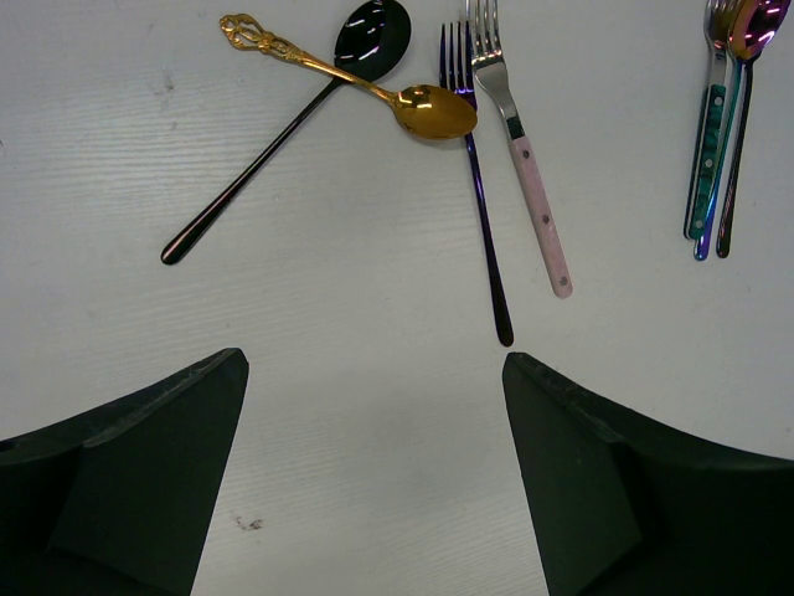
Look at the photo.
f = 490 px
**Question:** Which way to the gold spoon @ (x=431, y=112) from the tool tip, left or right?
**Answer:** Right

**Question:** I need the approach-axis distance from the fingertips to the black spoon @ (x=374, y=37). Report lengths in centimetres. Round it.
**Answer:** 22 centimetres

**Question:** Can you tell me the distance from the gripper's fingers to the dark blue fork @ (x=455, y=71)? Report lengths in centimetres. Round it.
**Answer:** 24 centimetres

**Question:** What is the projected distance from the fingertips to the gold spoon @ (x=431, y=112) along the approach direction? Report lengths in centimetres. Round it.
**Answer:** 20 centimetres

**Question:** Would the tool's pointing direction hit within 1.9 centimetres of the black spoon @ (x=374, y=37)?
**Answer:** Yes

